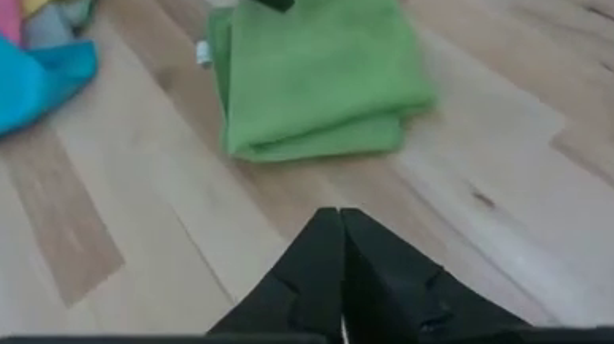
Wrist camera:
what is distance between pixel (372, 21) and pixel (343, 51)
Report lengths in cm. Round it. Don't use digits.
Three centimetres
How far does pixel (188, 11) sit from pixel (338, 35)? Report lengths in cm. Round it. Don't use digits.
Sixteen centimetres
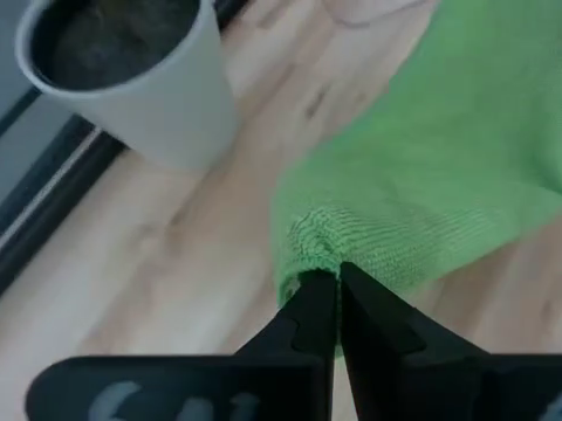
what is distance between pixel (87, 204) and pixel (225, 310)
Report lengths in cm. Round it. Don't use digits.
Eighteen centimetres
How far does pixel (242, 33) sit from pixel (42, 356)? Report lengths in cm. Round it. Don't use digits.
Thirty-seven centimetres
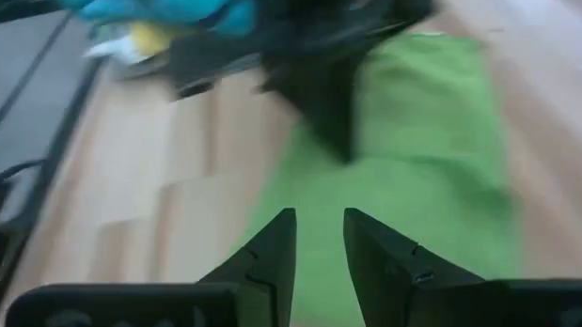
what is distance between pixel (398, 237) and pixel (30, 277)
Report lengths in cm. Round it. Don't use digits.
Twenty-five centimetres
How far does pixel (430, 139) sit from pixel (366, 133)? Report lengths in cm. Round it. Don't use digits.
Five centimetres
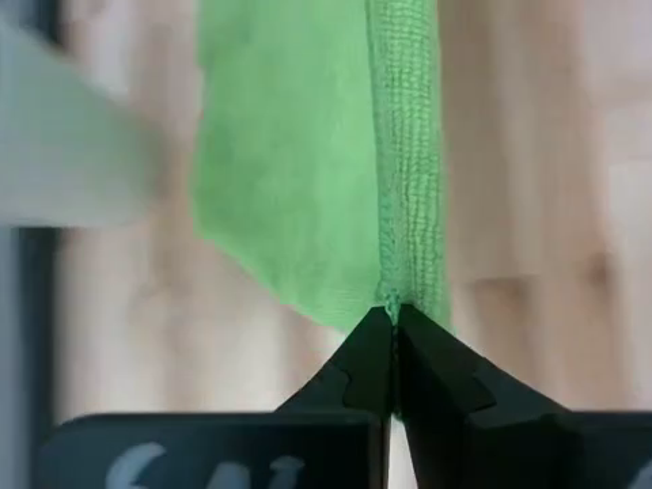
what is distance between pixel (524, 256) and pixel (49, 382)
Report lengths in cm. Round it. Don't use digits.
Thirty-seven centimetres
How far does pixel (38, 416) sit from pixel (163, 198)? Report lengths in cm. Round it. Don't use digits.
Twenty centimetres
